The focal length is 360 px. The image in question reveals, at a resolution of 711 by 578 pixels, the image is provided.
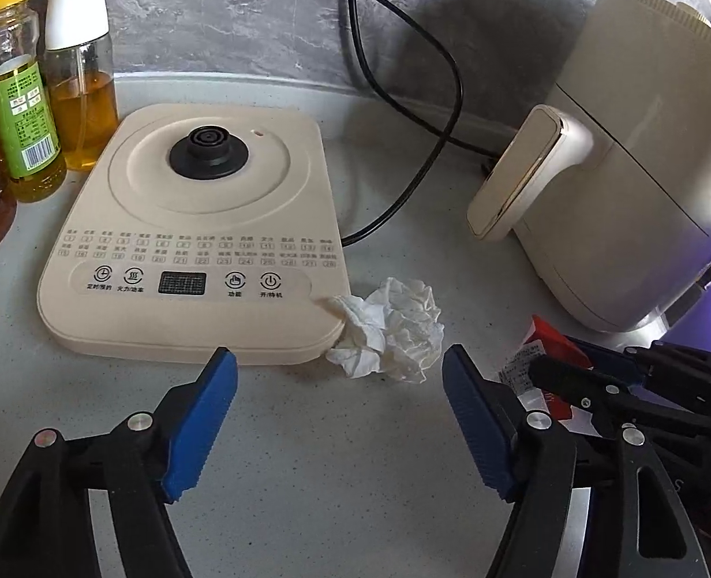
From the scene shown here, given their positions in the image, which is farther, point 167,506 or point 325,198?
point 325,198

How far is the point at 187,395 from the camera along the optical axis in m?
0.08

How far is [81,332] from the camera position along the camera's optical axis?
0.13 m

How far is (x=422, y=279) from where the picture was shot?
0.790ft

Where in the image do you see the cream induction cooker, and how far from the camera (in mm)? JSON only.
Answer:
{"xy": [194, 231], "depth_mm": 179}

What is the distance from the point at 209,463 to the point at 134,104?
0.29 meters

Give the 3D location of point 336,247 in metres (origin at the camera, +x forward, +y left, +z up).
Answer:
(0.198, 0.011, 0.023)

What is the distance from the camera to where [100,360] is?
0.485ft

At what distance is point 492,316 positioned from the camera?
9.40 inches

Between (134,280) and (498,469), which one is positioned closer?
(498,469)

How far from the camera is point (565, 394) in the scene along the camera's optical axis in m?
0.14

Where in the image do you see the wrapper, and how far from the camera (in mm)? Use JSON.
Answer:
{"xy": [539, 348], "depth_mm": 159}

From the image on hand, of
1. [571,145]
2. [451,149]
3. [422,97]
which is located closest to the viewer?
[571,145]

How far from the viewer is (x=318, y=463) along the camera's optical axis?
155mm

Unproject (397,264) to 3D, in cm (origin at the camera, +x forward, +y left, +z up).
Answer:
(24.2, -2.9, 1.7)

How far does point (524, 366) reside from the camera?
16.6cm

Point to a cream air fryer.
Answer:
(656, 162)

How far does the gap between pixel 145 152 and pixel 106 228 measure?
76 mm

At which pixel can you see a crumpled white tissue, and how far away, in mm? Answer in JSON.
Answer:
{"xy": [390, 332], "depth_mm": 186}

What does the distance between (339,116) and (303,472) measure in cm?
28.4

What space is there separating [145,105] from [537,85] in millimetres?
394
